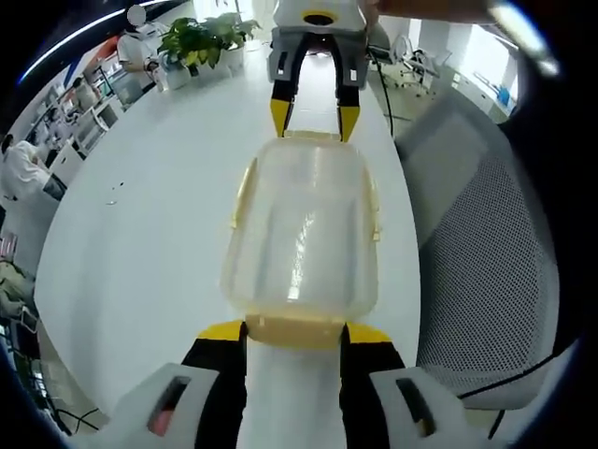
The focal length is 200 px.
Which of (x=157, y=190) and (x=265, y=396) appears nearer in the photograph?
(x=265, y=396)

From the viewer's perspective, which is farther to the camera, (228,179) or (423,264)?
(228,179)

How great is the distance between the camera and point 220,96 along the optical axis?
1.504 ft

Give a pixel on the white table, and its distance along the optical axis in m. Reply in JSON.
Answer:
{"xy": [140, 215], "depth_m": 0.278}

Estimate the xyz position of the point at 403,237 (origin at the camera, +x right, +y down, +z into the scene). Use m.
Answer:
(0.144, 0.008, 0.241)

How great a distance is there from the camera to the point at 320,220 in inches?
8.31

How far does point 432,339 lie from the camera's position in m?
0.18

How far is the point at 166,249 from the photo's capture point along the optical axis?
24.7cm

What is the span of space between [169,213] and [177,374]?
29.0cm

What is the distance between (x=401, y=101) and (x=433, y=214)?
2.87 metres

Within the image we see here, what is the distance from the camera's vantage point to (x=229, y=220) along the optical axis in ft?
0.86

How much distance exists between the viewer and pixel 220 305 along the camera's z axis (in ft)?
0.69

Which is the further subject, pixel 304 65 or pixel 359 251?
pixel 304 65

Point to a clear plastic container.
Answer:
(299, 234)

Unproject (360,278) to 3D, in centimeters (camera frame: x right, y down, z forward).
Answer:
(6.4, 4.8, 19.1)

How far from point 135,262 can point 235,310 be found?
0.647 feet

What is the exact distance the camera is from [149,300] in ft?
0.69

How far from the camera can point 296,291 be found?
0.18 m

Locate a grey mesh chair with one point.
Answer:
(486,234)

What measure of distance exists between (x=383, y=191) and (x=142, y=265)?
390 mm
